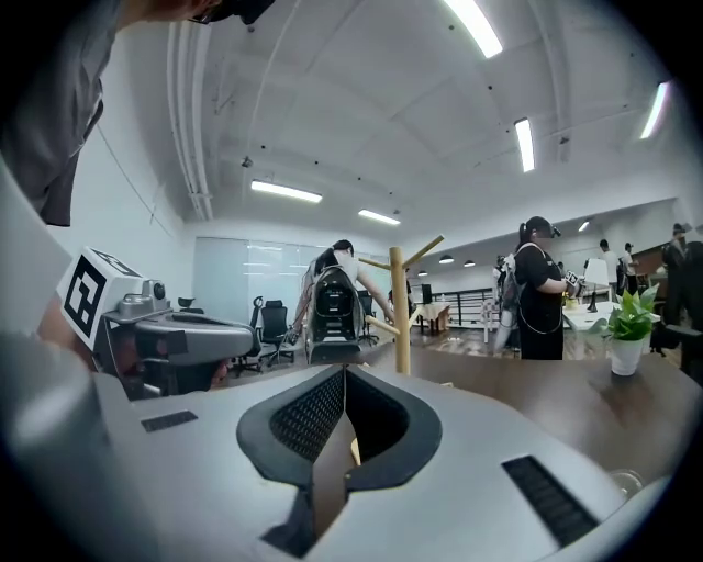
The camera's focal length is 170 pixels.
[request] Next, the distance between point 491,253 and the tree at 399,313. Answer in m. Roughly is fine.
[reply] 5.95 m or so.
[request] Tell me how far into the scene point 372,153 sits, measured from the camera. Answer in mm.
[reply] Looks like 2754 mm.
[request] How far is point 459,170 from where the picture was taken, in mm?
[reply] I'd say 2942 mm.
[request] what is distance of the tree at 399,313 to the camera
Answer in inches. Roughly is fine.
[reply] Approximately 9 in.
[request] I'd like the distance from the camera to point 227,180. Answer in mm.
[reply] Estimated at 2720 mm.
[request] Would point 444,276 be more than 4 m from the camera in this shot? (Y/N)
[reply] Y
